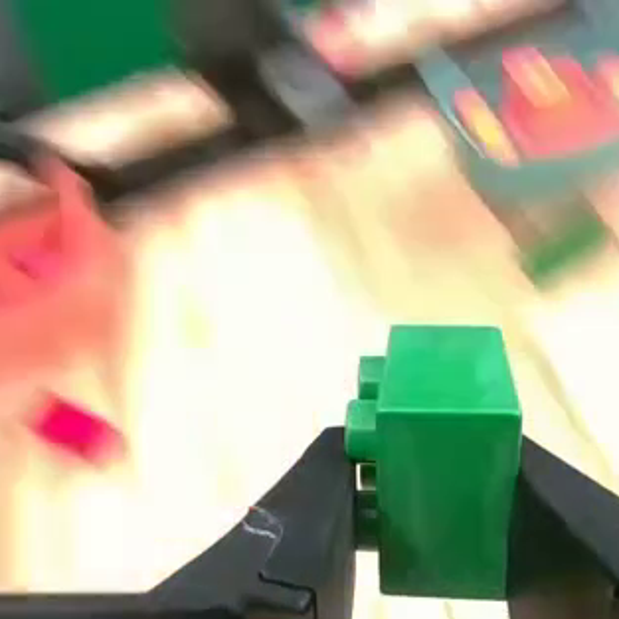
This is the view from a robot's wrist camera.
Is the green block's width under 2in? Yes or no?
yes
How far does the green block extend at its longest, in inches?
1.7
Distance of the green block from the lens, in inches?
3.4
